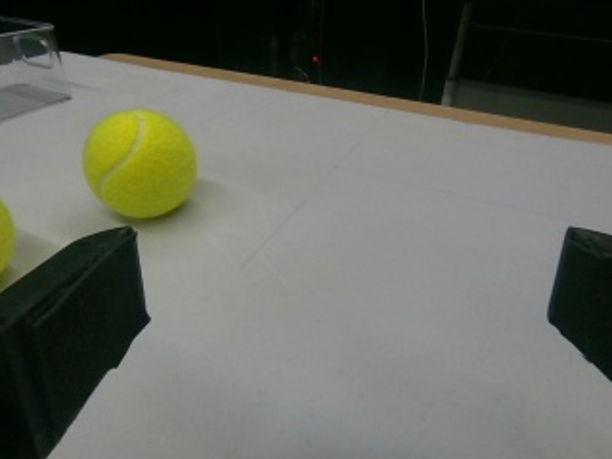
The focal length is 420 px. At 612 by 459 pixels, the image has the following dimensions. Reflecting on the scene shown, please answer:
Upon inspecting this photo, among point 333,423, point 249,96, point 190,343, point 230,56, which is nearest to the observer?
point 333,423

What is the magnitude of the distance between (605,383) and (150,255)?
0.765 feet

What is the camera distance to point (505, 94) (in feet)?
4.741

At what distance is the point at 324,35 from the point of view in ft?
5.639

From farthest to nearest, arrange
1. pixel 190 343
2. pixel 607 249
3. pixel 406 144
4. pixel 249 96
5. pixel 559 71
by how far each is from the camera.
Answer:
pixel 559 71 > pixel 249 96 > pixel 406 144 > pixel 190 343 > pixel 607 249

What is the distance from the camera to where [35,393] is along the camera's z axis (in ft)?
0.194

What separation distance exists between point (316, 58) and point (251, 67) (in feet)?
0.970

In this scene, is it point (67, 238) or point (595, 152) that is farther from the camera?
point (595, 152)

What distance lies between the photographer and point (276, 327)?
0.652ft

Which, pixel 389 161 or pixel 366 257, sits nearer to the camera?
pixel 366 257

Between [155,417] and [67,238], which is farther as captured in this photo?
[67,238]

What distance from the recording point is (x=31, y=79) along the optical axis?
1.346 ft

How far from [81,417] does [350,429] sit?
0.104m

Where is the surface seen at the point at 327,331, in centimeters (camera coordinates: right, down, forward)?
(1.1, 4.8, 19.7)

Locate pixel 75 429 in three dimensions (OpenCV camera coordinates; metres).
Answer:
(-0.087, 0.076, 0.157)

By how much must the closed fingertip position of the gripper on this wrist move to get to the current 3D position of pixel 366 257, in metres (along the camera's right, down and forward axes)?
(0.025, 0.010, 0.129)

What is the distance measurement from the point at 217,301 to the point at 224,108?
27.9 cm

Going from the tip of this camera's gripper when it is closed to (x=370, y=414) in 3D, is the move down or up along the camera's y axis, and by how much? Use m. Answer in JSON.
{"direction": "down", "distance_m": 0.067}

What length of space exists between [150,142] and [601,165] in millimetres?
351

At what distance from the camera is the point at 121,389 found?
17.1 cm

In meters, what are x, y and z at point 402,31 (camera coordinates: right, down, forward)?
(0.354, -0.725, 1.510)

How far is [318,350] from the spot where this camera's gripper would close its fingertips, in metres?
0.090

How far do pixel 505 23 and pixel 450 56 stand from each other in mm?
195

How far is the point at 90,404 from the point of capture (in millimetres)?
165

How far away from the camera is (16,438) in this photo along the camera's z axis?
0.059m

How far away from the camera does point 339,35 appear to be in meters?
1.675

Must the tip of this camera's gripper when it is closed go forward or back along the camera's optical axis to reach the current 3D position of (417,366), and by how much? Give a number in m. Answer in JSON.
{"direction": "forward", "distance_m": 0.070}
